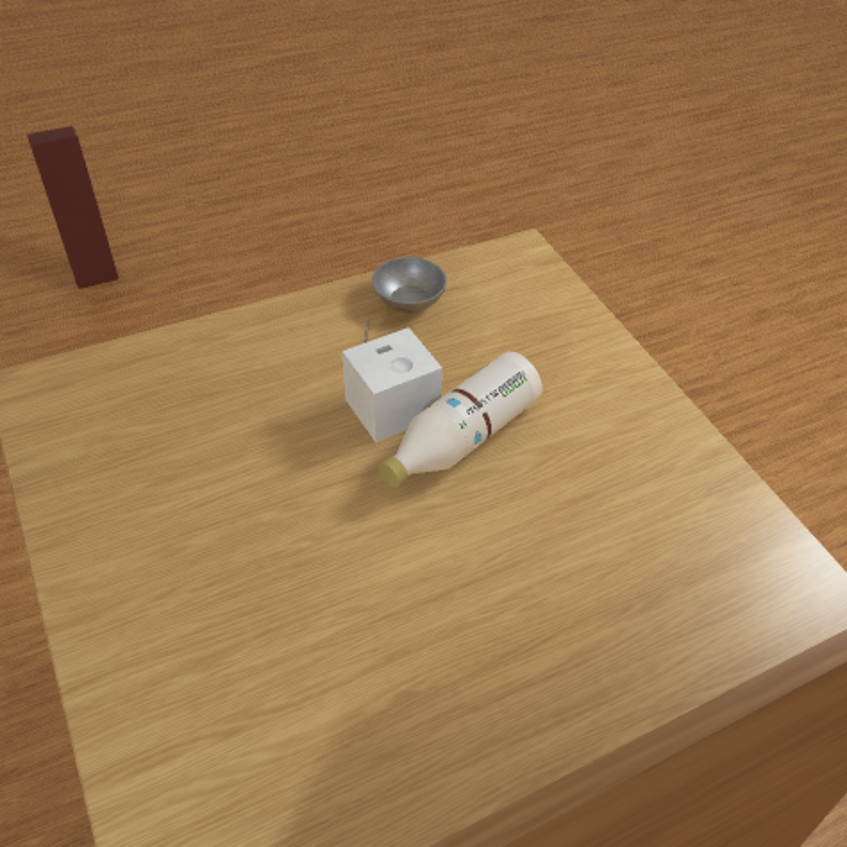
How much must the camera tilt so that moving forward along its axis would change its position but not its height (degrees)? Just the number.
47

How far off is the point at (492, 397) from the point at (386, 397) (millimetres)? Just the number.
115

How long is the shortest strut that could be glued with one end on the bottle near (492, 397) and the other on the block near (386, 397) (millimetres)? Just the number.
9

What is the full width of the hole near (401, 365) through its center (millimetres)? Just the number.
26

